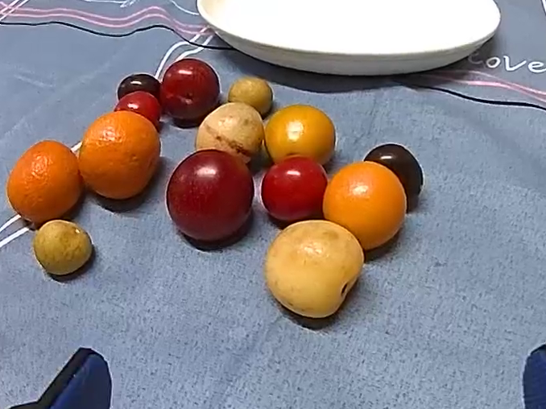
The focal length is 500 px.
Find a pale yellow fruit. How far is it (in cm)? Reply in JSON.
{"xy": [315, 260], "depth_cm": 18.5}
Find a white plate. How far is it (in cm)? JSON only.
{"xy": [319, 13], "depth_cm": 42.2}
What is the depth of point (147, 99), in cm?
28.2
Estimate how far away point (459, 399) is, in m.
0.17
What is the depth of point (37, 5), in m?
0.48
